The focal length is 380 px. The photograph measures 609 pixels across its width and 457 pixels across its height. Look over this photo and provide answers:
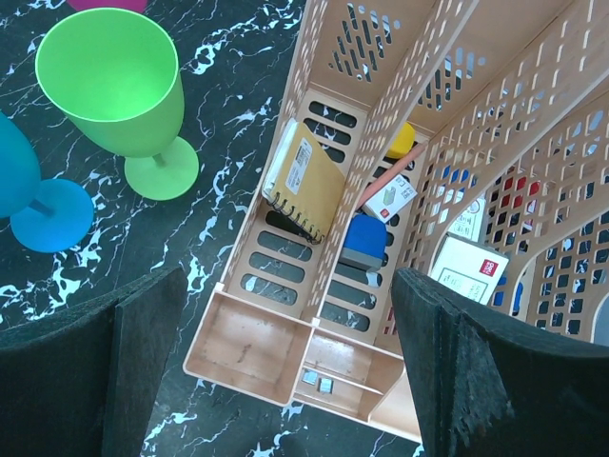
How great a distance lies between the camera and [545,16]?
10.42 inches

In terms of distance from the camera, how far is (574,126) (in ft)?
1.07

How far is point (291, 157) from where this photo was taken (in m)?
0.33

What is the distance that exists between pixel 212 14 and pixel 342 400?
453 mm

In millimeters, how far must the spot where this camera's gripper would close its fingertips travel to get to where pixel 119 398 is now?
71

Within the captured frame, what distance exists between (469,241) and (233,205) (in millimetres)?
231

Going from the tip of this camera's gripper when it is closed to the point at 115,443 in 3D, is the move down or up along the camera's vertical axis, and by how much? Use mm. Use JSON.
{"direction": "down", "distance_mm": 38}

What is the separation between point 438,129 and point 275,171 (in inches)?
8.49

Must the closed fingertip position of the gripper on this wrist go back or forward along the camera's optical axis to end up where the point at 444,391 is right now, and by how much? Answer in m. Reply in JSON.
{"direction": "back", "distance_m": 0.051}

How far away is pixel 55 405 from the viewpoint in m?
0.07

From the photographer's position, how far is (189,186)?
390 millimetres

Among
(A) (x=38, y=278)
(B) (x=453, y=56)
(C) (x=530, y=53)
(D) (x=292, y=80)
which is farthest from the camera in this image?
(A) (x=38, y=278)

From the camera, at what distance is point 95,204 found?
37.3 cm

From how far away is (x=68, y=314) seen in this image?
9.2cm

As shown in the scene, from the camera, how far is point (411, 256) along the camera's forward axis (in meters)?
0.37

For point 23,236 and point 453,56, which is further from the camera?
point 23,236

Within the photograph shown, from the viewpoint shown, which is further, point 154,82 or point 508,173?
point 508,173

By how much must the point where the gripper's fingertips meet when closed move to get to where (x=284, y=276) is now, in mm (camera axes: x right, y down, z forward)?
(-14, 29, 236)

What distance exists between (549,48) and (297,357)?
297 mm

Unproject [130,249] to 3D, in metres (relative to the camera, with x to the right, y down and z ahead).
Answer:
(-0.172, 0.018, 0.368)

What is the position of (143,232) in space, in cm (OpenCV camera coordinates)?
(-16.2, 0.1, 37.4)

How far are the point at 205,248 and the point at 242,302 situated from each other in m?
0.11

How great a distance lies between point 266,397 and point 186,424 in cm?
11.3

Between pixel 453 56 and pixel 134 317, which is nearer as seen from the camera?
pixel 134 317

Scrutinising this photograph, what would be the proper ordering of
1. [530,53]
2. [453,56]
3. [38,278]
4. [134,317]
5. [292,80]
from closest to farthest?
[134,317] → [292,80] → [530,53] → [453,56] → [38,278]

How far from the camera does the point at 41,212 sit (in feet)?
1.13

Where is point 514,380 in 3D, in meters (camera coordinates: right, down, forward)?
(0.038, 0.027, 0.067)
